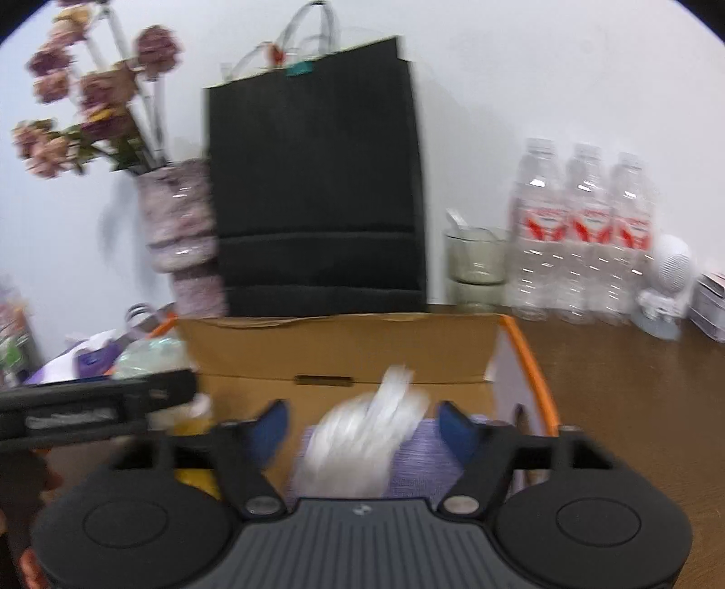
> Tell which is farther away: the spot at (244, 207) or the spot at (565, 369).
spot at (244, 207)
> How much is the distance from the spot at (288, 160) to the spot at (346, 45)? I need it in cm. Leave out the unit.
19.8
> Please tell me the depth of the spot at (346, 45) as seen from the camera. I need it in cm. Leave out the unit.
32.6
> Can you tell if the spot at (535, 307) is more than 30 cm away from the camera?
yes
